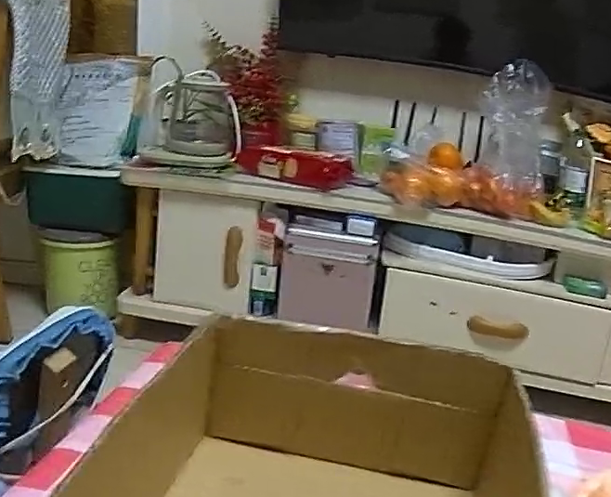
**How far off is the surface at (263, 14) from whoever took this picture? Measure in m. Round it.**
1.6 m

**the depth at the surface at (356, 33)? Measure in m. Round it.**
1.5 m

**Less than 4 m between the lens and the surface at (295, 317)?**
Yes

